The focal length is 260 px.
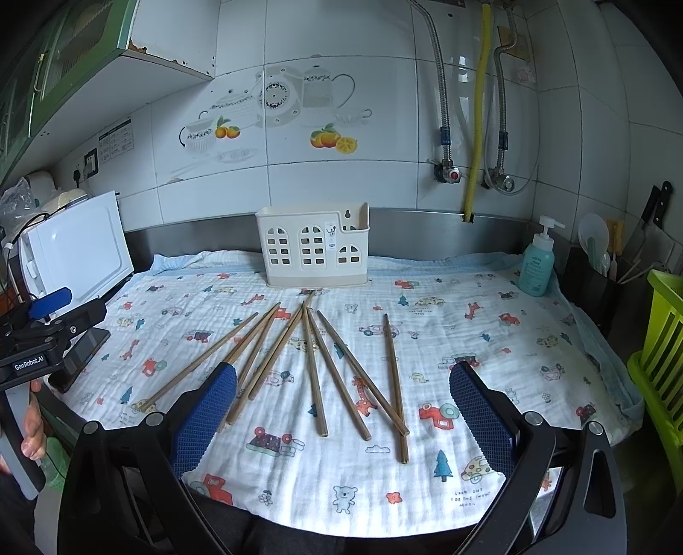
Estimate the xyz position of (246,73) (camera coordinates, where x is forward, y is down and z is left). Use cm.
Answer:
(41.1, -48.6, 21.1)

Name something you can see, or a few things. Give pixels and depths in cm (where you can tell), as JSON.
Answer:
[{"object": "white appliance", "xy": [77, 252]}, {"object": "cream utensil holder", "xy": [313, 247], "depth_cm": 44.7}, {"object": "green basket", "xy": [661, 341]}, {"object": "teal soap bottle", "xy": [535, 265], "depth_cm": 41.3}, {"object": "white cloth", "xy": [469, 324], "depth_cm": 36.9}]

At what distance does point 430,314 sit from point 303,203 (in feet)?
1.210

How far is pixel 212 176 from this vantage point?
1.755 ft

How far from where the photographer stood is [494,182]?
0.481m

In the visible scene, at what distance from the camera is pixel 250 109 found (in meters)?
0.458

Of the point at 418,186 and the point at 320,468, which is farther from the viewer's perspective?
the point at 418,186

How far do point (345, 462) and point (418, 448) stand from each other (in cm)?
7.0

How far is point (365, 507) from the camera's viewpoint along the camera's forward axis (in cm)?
16.1

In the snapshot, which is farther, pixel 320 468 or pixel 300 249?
pixel 300 249

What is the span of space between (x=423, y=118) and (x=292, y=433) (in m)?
0.603

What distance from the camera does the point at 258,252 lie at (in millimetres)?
603

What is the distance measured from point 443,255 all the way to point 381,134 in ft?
1.015

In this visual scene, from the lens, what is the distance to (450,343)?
1.103ft

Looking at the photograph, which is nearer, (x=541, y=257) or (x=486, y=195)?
(x=541, y=257)

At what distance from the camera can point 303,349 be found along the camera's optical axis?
340 millimetres

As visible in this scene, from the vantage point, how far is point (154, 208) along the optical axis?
0.572m

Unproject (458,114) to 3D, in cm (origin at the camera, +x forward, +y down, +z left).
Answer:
(44.2, -38.8, -26.0)
